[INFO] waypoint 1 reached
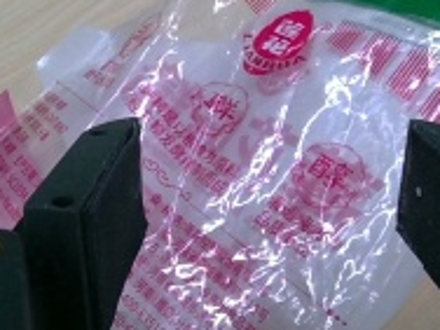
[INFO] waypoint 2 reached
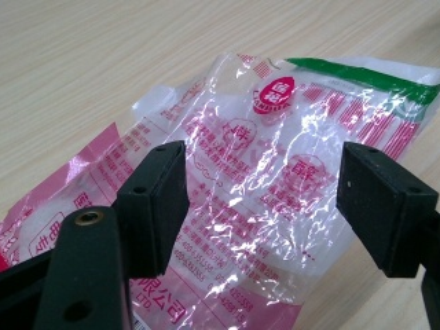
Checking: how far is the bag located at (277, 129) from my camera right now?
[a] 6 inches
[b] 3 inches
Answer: [a] 6 inches
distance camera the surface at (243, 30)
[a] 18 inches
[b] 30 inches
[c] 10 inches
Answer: [c] 10 inches
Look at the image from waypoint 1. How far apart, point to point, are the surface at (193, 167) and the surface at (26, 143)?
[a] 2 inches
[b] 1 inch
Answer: [a] 2 inches
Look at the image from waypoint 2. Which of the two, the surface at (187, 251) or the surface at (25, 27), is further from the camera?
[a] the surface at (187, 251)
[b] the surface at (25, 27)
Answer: [b] the surface at (25, 27)
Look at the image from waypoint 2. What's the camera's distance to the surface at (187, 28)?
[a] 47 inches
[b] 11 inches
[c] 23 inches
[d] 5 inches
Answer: [b] 11 inches
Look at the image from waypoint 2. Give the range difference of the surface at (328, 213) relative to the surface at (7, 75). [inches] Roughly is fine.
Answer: -6 inches
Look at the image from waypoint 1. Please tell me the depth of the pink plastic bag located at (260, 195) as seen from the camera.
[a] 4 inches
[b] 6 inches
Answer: [b] 6 inches
